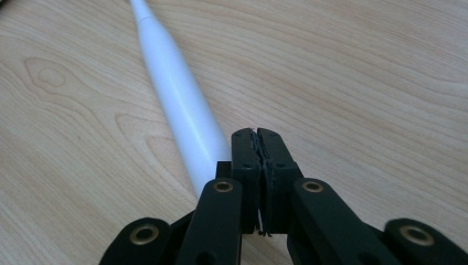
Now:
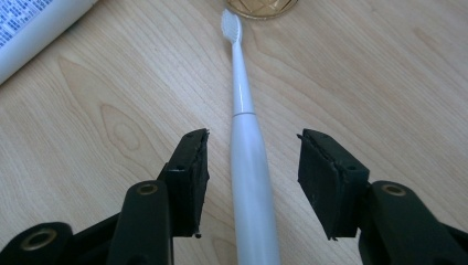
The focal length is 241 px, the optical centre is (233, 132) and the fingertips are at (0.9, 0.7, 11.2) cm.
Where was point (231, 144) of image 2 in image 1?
[140, 45]
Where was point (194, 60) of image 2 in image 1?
[112, 6]
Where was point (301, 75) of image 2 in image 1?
out of view
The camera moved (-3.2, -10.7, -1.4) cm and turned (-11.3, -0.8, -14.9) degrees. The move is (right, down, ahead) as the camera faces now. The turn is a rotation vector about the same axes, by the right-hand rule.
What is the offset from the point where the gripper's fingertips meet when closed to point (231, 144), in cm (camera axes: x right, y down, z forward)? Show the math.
In image 1: (140, 45)
Lens distortion: small
Corrected for the turn = (140, 45) rotated by (11.3, 0.8, 14.9) degrees = (169, -36)
Shift in y = -36 - 144 = -180 px
Pixels from centre = -36 - 132 = -168 px
Depth = (focal length * move down - pixels from centre * move ahead) / shift = (241 * (-10.7) - (-168) * (-1.4)) / (-180) = (-2578.7 - 235.2) / (-180) = -2813.9 / (-180) = 15.6 cm
Right of the camera = (x - centre x) * depth / focal length = (231 - 233) * 15.6 / 241 = -0.1 cm
Down from the camera = (y - centre y) * depth / focal length = (144 - 132) * 15.6 / 241 = 0.8 cm
Offset = (right, down, depth) - fingertips = (-0.1, 0.8, 15.6) - (0.9, 0.7, 11.2) = (-1.0, 0.1, 4.4) cm
Between the fingers? no
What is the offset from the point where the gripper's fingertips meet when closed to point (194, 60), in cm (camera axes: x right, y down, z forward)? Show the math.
In image 1: (112, 6)
Lens distortion: small
Corrected for the turn = (112, 6) rotated by (11.3, 0.8, 14.9) degrees = (146, -93)
Shift in y = -93 - 60 = -153 px
Pixels from centre = -93 - 132 = -225 px
Depth = (focal length * move down - pixels from centre * move ahead) / shift = (241 * (-10.7) - (-225) * (-1.4)) / (-153) = (-2578.7 - 315) / (-153) = -2893.7 / (-153) = 18.9 cm
Right of the camera = (x - centre x) * depth / focal length = (194 - 233) * 18.9 / 241 = -3.1 cm
Down from the camera = (y - centre y) * depth / focal length = (60 - 132) * 18.9 / 241 = -5.6 cm
Offset = (right, down, depth) - fingertips = (-3.1, -5.6, 18.9) - (0.9, 0.7, 11.2) = (-4.0, -6.3, 7.7) cm
Between the fingers? no
